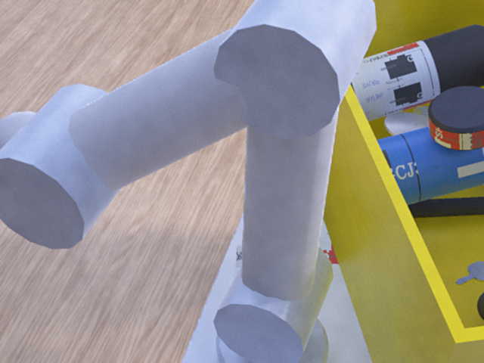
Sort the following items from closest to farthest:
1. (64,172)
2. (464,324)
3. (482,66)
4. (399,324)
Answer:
(64,172) < (399,324) < (464,324) < (482,66)

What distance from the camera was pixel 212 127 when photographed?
1.828 feet

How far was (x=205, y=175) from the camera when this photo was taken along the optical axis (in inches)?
84.08

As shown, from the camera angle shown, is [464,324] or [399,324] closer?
[399,324]

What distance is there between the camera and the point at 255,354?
2.462 ft

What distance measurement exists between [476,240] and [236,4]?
205.5 cm

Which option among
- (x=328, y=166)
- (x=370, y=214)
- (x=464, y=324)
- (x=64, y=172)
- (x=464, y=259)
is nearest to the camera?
(x=64, y=172)

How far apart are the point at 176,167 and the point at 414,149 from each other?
1329 mm

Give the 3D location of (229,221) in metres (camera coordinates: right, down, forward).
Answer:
(-0.034, 0.107, 2.001)

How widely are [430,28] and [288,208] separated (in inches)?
23.18

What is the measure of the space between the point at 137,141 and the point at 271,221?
0.144m

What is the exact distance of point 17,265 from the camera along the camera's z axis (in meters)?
1.875

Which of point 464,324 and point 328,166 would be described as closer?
point 328,166

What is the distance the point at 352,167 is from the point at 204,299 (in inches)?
40.93

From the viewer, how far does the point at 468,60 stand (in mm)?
1014

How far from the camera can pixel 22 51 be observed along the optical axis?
2.593m

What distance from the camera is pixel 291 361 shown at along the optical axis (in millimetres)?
734

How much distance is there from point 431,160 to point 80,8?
2.201m

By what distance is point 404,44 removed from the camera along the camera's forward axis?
111.1 cm

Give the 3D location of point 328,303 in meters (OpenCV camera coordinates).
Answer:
(0.105, 0.148, 0.896)

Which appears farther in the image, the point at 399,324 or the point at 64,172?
the point at 399,324

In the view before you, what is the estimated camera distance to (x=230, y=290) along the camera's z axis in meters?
0.740

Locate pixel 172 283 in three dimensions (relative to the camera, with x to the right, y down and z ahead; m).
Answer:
(-0.172, 0.253, 1.841)
